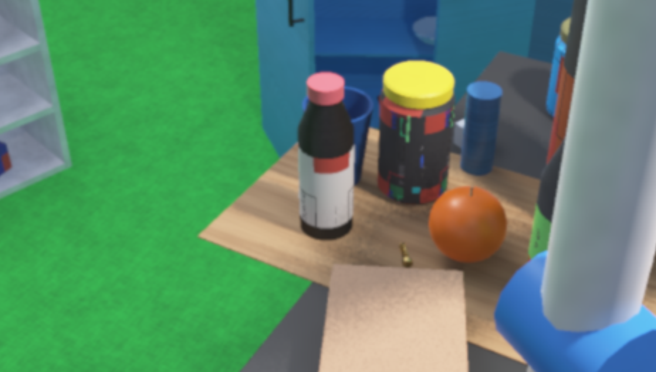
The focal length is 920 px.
Query: How far does the camera sit from the spot at pixel (388, 125)? No need to be exact.
Result: About 827 mm.
Query: What's the z-distance of the jar @ (415, 132) from the camera? No need to be exact.
Result: 815 mm from the camera.
Query: Is the distance from the camera to the box @ (394, 357) smaller than the distance from the camera to the bottle @ (325, 161)? Yes or no?
Result: Yes
Query: depth check: the spot at pixel (480, 154) beyond the spot at pixel (577, 202)? Yes or no?
Result: Yes
Query: How far back from the lens is the spot at pixel (335, 110)? No need to be exact.
Result: Depth: 761 mm.
Query: From where the camera sits, does the spot at pixel (561, 16) lie nearer than the spot at pixel (196, 152)? Yes or no?
Result: Yes
